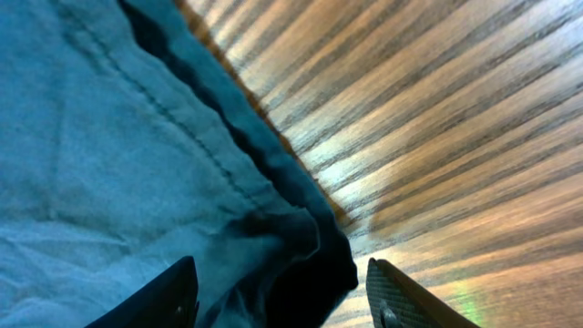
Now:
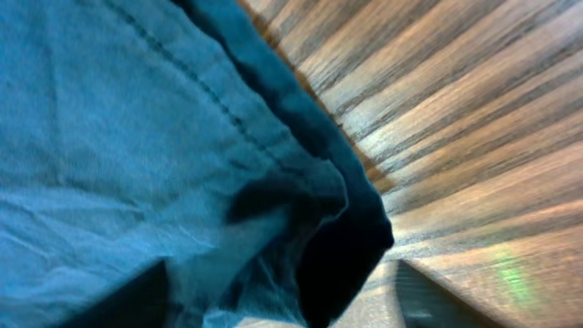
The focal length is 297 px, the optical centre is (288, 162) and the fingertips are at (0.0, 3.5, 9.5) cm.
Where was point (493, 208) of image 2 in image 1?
[443, 252]
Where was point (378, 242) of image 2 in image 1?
[344, 284]
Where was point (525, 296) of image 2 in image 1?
out of view
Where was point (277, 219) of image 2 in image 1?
[256, 256]
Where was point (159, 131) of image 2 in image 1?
[155, 176]
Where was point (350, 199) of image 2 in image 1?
[321, 242]
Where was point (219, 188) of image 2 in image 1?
[205, 228]
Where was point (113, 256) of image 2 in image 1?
[90, 287]
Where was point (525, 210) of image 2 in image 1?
[469, 255]
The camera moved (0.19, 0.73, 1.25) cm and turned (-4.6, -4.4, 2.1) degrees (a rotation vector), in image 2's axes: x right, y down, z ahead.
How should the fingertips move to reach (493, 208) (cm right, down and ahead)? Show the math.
Same point in image 1: (443, 252)
Lens distortion: small
Corrected for the turn = (443, 252) rotated by (4.6, 4.4, -2.1) degrees = (473, 224)
Shift in x = 473 - 493 = -20 px
Pixels from centre = 473 - 288 = 185 px
Depth = (focal length * move right - pixels from centre * move ahead) / shift = (297 * 0.19 - 185 * 1.25) / (-20) = (56.43 - 231.25) / (-20) = -174.82 / (-20) = 8.7 cm
Right of the camera = (x - centre x) * depth / focal length = (493 - 288) * 8.7 / 297 = 6.0 cm
Down from the camera = (y - centre y) * depth / focal length = (208 - 162) * 8.7 / 297 = 1.3 cm
Offset = (right, down, depth) - fingertips = (6.0, 1.3, 8.7) - (0.0, 3.5, 9.5) = (6.0, -2.2, -0.8) cm
Would the fingertips close on that exact spot? no
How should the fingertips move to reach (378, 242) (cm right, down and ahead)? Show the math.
Same point in image 1: (344, 284)
Lens distortion: small, but the parallax is too slight for a reliable depth
Depth: about 9.2 cm
Right of the camera = (x - centre x) * depth / focal length = (378 - 288) * 9.2 / 297 = 2.8 cm
Down from the camera = (y - centre y) * depth / focal length = (242 - 162) * 9.2 / 297 = 2.5 cm
Offset = (right, down, depth) - fingertips = (2.8, 2.5, 9.2) - (0.0, 3.5, 9.5) = (2.8, -1.0, -0.3) cm
Would the fingertips close on that exact spot? maybe
